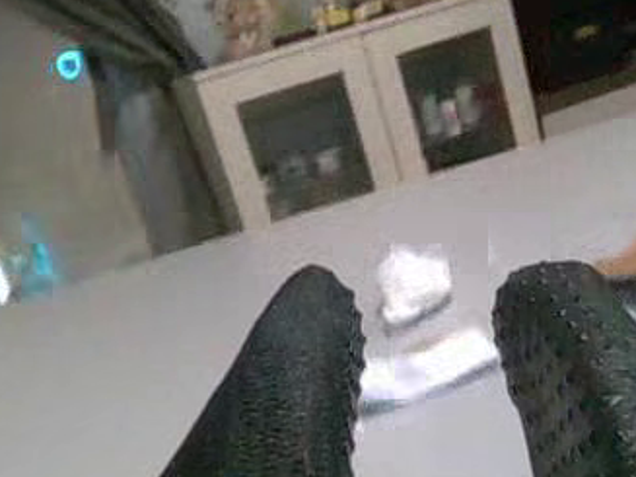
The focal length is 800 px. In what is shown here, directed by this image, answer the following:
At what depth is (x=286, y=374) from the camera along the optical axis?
2.96 inches

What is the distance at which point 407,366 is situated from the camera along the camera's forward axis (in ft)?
1.348

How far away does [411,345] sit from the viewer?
0.461 metres

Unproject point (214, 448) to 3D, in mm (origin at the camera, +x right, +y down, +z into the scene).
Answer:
(-9, 18, 68)

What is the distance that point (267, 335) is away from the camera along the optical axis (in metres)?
0.083

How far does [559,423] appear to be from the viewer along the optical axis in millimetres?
77

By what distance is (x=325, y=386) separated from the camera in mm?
76

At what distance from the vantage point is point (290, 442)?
67 millimetres

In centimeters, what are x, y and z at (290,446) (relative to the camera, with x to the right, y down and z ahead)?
(-0.2, 1.7, 6.6)

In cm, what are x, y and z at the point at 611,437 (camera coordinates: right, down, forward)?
(2.5, 1.7, 6.4)

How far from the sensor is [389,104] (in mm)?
1467

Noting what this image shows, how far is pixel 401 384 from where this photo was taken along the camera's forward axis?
39.8cm
